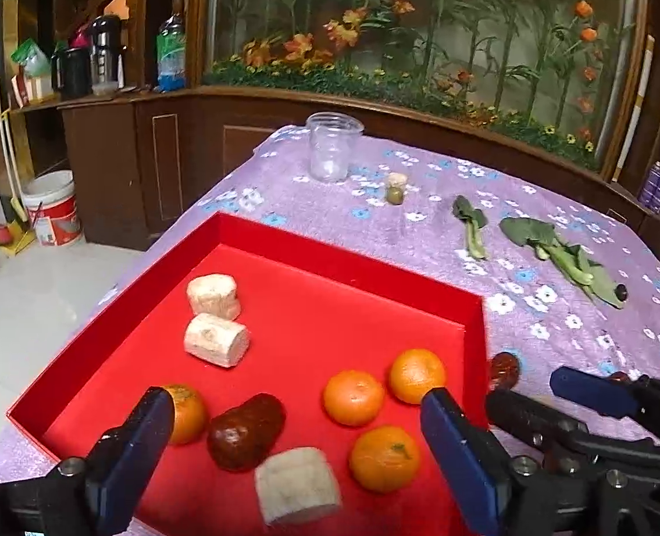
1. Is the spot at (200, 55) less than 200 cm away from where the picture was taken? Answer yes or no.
Yes.
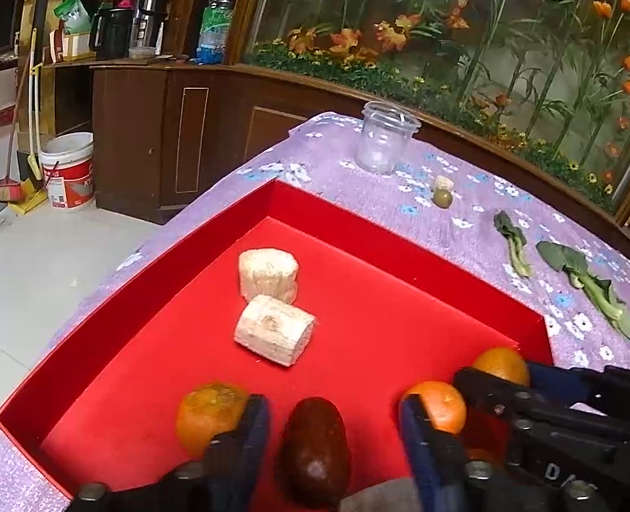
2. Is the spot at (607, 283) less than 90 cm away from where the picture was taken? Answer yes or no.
Yes.
